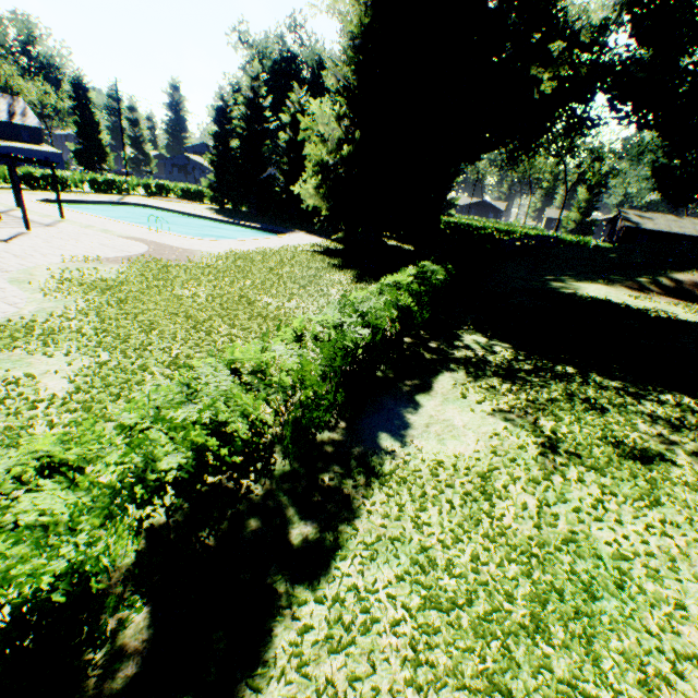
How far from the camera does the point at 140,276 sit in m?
12.7

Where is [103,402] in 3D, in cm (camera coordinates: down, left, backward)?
(92, 421, -597)

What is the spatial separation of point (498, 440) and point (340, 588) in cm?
381

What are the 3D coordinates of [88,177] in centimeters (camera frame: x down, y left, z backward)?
(-1883, 2851, -3825)

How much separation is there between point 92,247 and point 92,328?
10.5m

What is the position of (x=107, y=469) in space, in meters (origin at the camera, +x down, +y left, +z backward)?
(0.93, 1.86, -2.69)

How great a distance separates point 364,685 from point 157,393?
3193 mm

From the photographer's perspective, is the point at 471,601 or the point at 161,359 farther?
the point at 161,359

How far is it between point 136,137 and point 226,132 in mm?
54441

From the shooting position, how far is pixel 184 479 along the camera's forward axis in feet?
10.8

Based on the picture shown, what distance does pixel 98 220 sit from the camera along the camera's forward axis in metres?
22.9

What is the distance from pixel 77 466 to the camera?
2811 mm

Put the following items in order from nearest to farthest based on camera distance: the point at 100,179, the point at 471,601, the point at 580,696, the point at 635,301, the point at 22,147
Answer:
the point at 580,696 → the point at 471,601 → the point at 635,301 → the point at 100,179 → the point at 22,147

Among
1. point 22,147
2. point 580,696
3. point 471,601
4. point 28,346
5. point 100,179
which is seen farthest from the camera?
point 22,147

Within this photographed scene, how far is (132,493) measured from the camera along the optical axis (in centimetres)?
270

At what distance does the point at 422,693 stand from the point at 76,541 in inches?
113

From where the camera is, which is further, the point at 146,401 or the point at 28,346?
the point at 28,346

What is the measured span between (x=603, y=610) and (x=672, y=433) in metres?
4.54

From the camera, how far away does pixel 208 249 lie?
1917cm

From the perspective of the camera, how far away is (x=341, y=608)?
3334 mm

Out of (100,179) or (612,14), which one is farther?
(100,179)

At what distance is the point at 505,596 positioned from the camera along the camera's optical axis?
3.54 m

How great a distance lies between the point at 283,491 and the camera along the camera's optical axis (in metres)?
4.73
